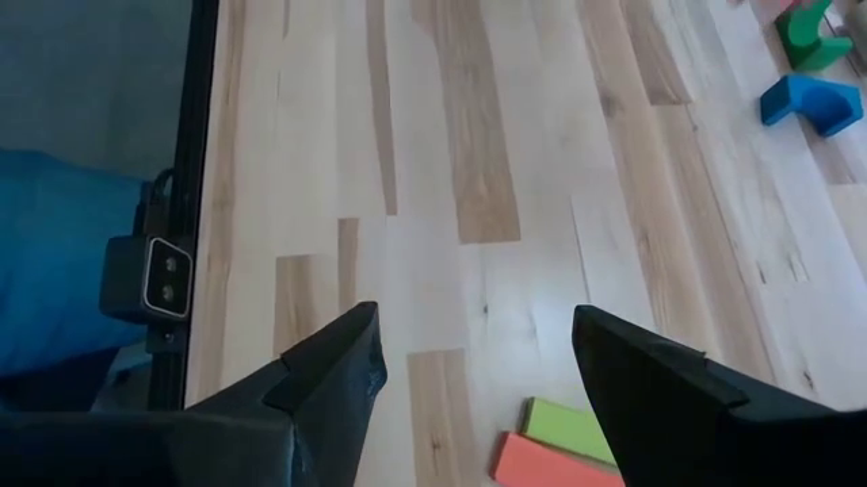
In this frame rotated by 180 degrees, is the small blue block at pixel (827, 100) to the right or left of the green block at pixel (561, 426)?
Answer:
left
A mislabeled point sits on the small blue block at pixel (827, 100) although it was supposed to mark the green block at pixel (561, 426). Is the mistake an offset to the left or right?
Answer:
right
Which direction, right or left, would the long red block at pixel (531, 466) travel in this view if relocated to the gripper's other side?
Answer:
left
